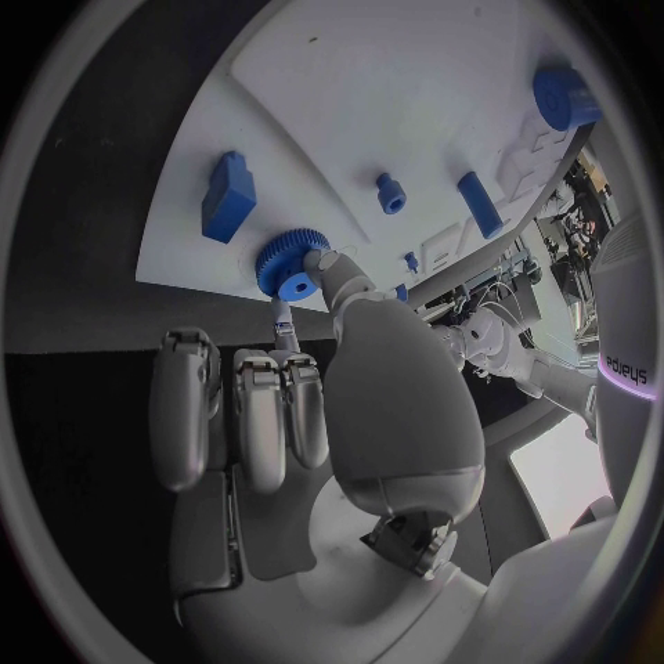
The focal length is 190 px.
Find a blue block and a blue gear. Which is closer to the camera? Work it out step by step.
Blue block: pixel (228, 199), depth ≈ 5.1 cm
Blue gear: pixel (280, 270), depth ≈ 12.8 cm
Comparison: 5.1 < 12.8
Answer: blue block
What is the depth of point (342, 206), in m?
0.110
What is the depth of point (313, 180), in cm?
8.5
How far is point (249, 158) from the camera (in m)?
0.063
